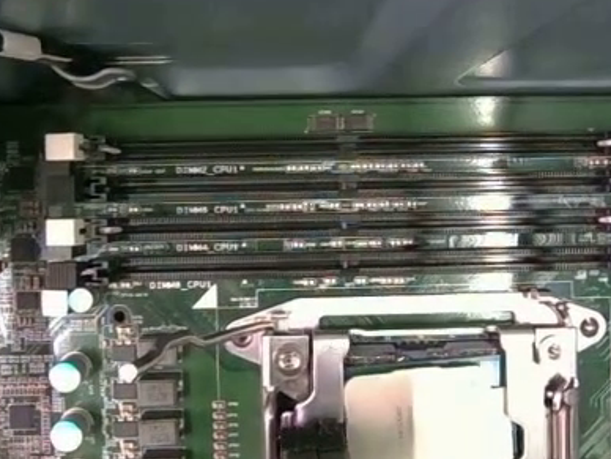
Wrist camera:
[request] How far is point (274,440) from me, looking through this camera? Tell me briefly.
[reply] From the viewpoint of this photo, point (274,440) is 6.3 inches away.
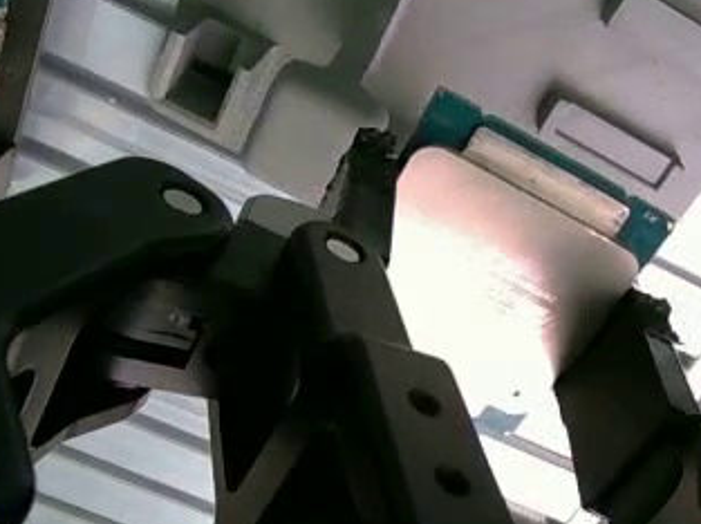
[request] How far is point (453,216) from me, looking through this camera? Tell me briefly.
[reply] From the viewpoint of this photo, point (453,216) is 5.5 inches away.
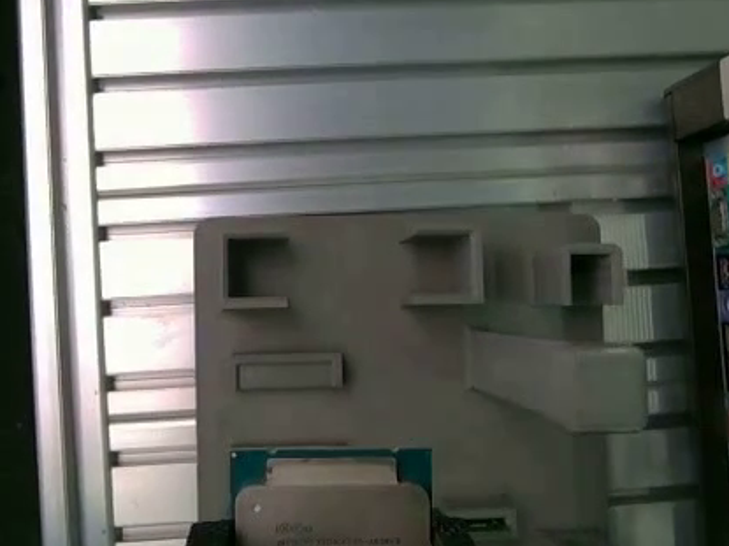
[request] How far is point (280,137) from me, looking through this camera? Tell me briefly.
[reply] From the viewpoint of this photo, point (280,137) is 14.7 inches away.
